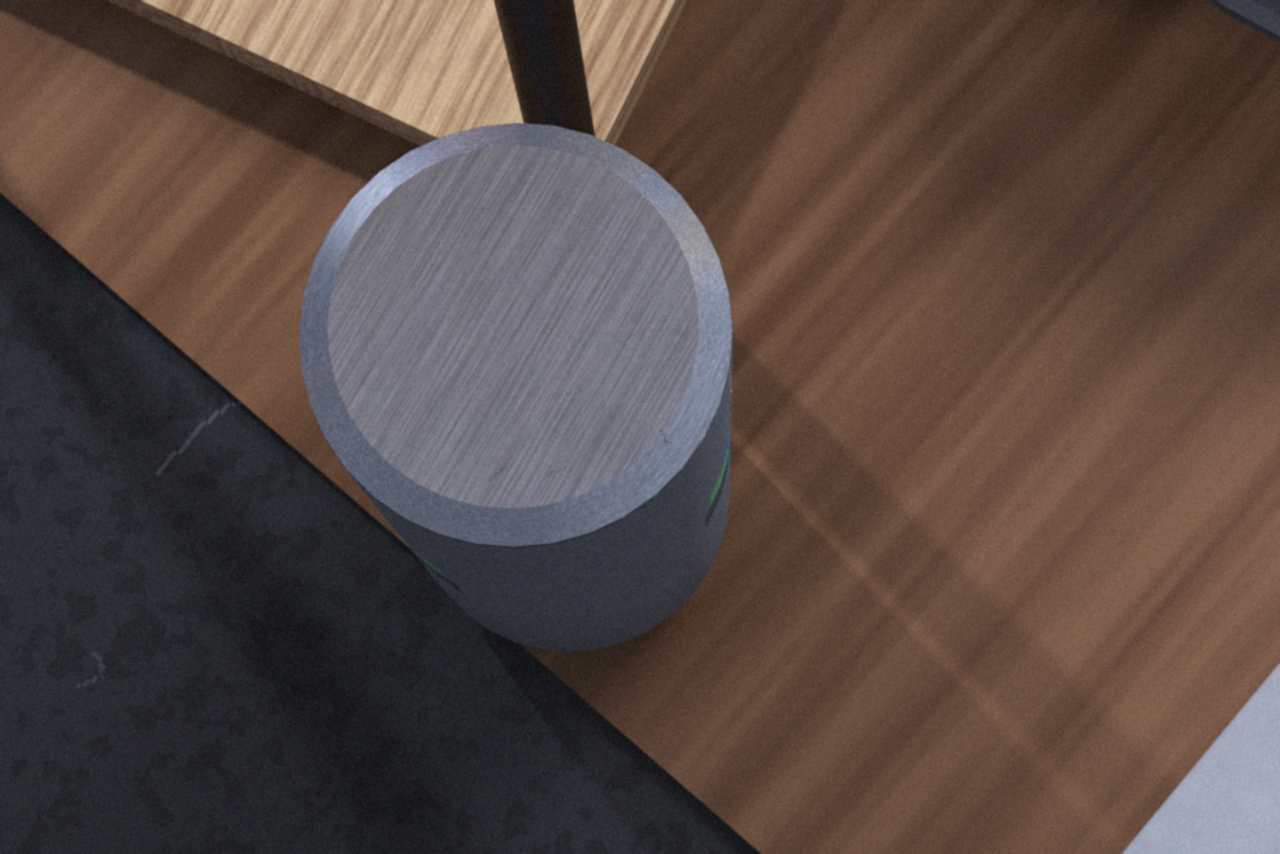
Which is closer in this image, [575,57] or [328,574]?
[575,57]

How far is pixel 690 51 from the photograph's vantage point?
0.473 meters

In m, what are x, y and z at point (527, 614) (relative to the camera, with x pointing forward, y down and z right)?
(0.399, 0.028, -0.017)

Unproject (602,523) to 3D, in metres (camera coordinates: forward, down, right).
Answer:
(0.327, 0.012, -0.005)

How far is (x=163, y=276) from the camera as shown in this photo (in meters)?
0.469

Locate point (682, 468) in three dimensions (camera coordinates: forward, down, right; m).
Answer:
(0.329, 0.005, 0.005)

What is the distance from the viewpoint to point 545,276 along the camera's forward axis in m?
0.329

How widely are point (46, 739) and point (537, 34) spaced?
0.554 ft

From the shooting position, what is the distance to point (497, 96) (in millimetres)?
461

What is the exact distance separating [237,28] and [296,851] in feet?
0.459

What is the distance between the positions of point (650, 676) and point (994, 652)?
5.8 cm

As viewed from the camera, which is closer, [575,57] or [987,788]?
[575,57]

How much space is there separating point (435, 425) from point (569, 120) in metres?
0.084

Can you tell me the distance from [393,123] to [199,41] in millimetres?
39

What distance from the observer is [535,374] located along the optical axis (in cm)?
32.7

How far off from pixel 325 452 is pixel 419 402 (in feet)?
0.455

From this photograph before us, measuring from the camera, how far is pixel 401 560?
460 millimetres

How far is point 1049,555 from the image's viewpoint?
0.455m

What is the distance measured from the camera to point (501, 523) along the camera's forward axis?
1.067 ft

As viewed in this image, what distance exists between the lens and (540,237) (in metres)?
0.330

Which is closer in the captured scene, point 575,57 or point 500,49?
point 575,57
